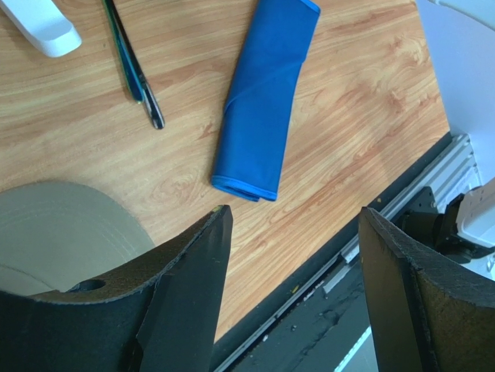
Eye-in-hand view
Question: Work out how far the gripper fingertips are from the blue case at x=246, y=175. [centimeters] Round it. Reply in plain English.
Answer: About 26 cm.

